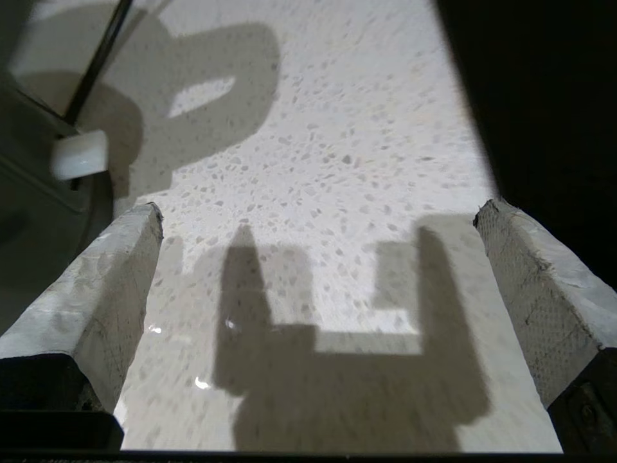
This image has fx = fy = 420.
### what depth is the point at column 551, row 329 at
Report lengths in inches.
~3.4in

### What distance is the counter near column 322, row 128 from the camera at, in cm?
~20.0cm

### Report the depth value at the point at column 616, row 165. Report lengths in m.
~0.167m

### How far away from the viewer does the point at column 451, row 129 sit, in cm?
~18.8cm

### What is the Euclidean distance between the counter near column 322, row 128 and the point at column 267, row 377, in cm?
~11.5cm

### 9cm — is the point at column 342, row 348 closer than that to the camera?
No

